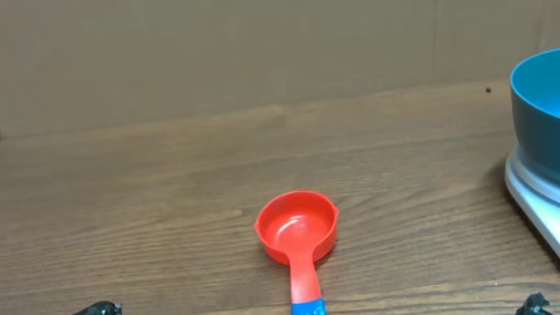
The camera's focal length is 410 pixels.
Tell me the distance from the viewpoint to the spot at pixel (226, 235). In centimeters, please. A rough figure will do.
37 centimeters
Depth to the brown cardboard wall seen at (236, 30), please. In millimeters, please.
560 millimeters
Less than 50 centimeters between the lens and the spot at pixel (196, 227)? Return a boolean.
True
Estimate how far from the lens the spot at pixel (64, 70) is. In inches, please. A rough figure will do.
24 inches
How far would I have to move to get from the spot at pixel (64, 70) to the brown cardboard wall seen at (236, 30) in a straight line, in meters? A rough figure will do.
0.25 meters
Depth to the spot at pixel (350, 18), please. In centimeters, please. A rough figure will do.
54 centimeters
